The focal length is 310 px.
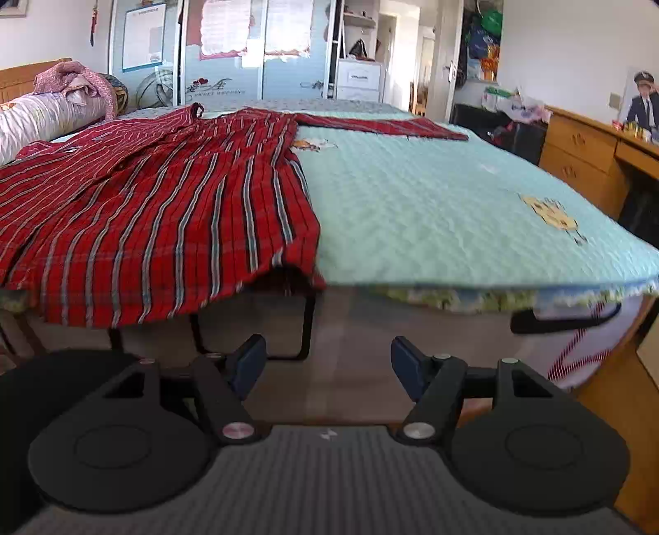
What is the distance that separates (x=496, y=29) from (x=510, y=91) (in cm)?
65.9

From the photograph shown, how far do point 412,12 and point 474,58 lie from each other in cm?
96.6

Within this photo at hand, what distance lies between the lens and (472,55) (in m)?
2.020

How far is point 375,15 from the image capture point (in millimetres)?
2124

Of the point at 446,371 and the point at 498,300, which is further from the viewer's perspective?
the point at 498,300

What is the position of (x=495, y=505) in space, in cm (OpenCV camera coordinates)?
(2.7, 3.9, 3.4)

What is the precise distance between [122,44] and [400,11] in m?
2.671

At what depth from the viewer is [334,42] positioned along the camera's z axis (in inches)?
78.91

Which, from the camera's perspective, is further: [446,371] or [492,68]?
[492,68]

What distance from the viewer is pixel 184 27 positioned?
66.63 inches

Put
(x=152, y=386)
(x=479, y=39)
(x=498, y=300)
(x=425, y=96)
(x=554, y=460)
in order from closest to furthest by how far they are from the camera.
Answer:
1. (x=554, y=460)
2. (x=152, y=386)
3. (x=498, y=300)
4. (x=479, y=39)
5. (x=425, y=96)

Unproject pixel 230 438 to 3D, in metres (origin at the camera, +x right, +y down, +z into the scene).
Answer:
(-0.021, 0.034, 0.052)

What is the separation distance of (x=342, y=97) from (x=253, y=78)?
2.447ft

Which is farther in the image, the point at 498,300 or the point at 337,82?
the point at 337,82

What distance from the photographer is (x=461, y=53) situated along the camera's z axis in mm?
2042

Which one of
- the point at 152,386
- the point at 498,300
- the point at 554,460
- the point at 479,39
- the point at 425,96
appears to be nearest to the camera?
the point at 554,460

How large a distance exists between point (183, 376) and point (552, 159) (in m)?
1.476

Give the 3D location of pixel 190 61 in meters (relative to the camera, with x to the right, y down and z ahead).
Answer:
(-1.161, -1.690, 1.889)

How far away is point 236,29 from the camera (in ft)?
5.932

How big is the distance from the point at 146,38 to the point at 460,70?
8.944 feet

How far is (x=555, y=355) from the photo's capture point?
0.222m

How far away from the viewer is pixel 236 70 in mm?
2020

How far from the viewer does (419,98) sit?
290.9 cm
